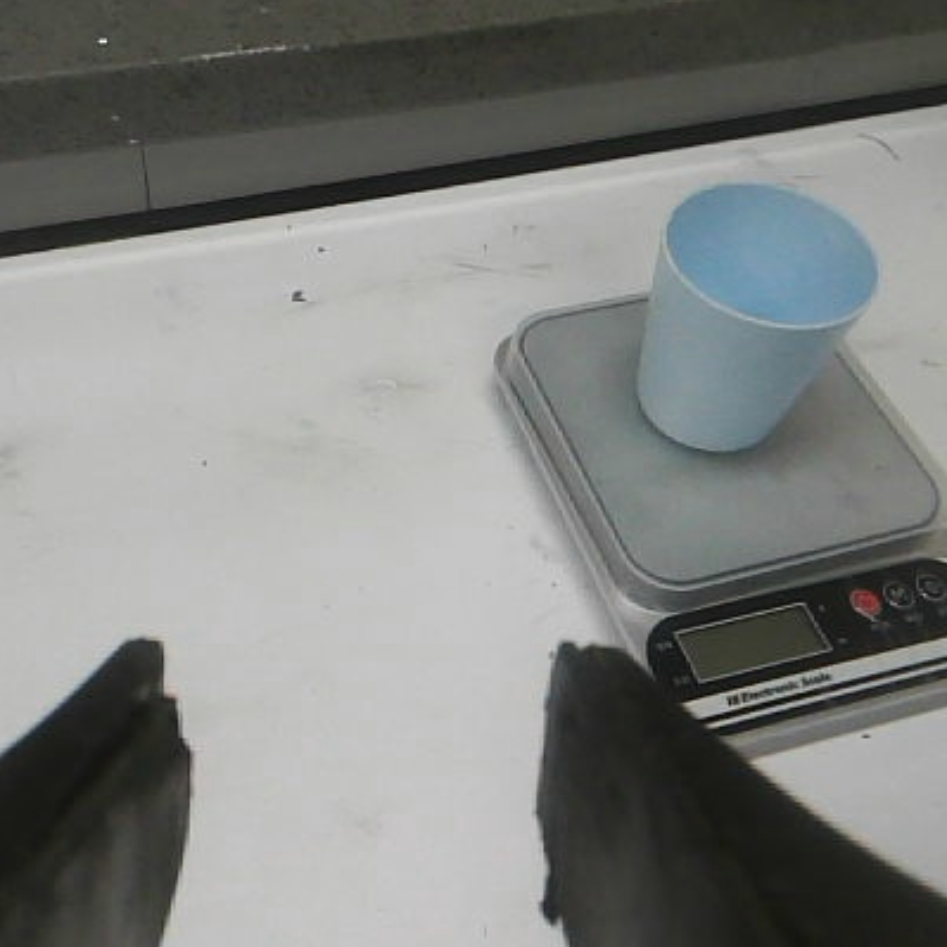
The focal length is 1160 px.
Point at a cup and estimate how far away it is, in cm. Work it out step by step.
Location: (765, 274)
Opposite edges: (652, 422), (814, 199)
Size in pixels = sqrt((814 - 652)**2 + (422 - 199)**2) = 276 px
Actual size ~ 10.0 cm
Depth = focal length * actual size / size in pixels = 1160 * 10.0 / 276 = 42.0 cm
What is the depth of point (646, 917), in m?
0.094
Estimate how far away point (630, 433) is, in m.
0.463
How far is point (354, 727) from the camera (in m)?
0.417
